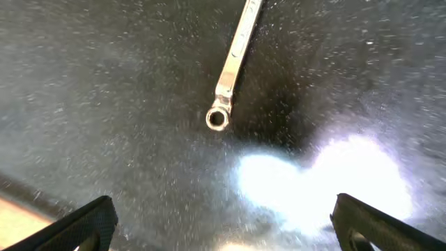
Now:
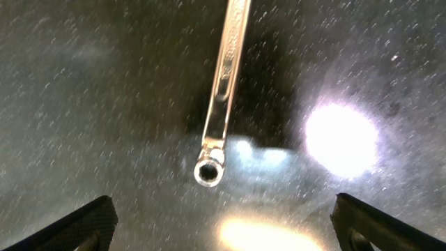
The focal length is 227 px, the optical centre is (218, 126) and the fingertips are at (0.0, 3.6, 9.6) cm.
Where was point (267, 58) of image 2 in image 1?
[273, 35]
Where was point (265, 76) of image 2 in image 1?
[270, 49]
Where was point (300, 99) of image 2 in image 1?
[295, 69]
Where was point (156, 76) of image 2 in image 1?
[190, 42]
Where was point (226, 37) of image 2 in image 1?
[245, 14]
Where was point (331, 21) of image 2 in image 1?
[322, 13]
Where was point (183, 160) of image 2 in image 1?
[199, 112]
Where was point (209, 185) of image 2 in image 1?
[216, 129]
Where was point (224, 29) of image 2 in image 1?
[243, 9]
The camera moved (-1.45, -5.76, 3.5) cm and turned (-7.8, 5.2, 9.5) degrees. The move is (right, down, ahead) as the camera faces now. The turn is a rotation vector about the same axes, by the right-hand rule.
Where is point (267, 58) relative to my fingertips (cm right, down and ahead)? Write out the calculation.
In image 1: (273, 35)
Lens distortion: small
Corrected for the turn = (273, 35) rotated by (7.8, -5.2, -9.5) degrees = (236, -8)
Shift in y = -8 - 58 = -66 px
Pixels from centre = -8 - 126 = -134 px
Depth = (focal length × move down - pixels from centre × move ahead) / shift = (227 × (-5.76) - (-134) × 3.5) / (-66) = (-1307.52 - (-469)) / (-66) = -838.52 / (-66) = 12.7 cm
Right of the camera = (x - centre x) × depth / focal length = (267 - 218) × 12.7 / 227 = 2.7 cm
Down from the camera = (y - centre y) × depth / focal length = (58 - 126) × 12.7 / 227 = -3.8 cm
Offset = (right, down, depth) - fingertips = (2.7, -3.8, 12.7) - (0.0, 3.6, 9.6) = (2.7, -7.4, 3.1) cm
Between the fingers? no
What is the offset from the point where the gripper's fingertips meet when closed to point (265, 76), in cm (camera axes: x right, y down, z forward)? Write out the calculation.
In image 1: (270, 49)
Lens distortion: small
Corrected for the turn = (270, 49) rotated by (7.8, -5.2, -9.5) degrees = (235, 8)
Shift in y = 8 - 76 = -68 px
Pixels from centre = 8 - 126 = -118 px
Depth = (focal length × move down - pixels from centre × move ahead) / shift = (227 × (-5.76) - (-118) × 3.5) / (-68) = (-1307.52 - (-413)) / (-68) = -894.52 / (-68) = 13.2 cm
Right of the camera = (x - centre x) × depth / focal length = (265 - 218) × 13.2 / 227 = 2.7 cm
Down from the camera = (y - centre y) × depth / focal length = (76 - 126) × 13.2 / 227 = -2.9 cm
Offset = (right, down, depth) - fingertips = (2.7, -2.9, 13.2) - (0.0, 3.6, 9.6) = (2.7, -6.5, 3.6) cm
Between the fingers? no
